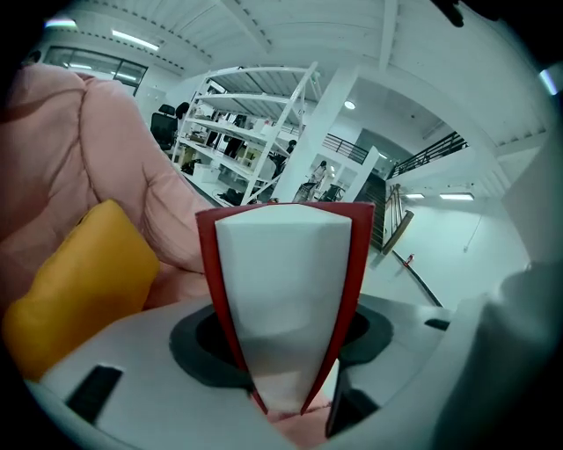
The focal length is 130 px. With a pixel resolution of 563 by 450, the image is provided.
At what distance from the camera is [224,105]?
5.273ft

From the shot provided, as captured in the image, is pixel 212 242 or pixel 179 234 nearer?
pixel 212 242

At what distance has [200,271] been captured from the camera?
311 mm

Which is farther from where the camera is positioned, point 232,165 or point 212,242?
point 232,165

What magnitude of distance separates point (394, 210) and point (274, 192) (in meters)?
4.115

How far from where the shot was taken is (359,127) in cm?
525.9

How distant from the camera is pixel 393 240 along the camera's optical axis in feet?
8.925

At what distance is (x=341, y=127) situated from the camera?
221.14 inches

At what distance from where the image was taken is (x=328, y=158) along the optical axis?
635.6cm

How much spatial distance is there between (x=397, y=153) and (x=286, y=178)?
712.6 cm

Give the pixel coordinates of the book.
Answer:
(281, 290)

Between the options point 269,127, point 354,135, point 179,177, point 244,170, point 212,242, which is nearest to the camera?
point 212,242

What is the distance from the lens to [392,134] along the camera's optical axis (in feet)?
14.722

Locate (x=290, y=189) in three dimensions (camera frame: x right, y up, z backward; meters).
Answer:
(0.121, 0.452, -1.661)

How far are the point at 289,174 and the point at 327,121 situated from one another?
826 mm

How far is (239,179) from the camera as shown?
2319 millimetres

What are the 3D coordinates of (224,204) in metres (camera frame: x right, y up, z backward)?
(-0.626, 0.226, -1.399)

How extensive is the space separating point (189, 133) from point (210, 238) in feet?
9.279
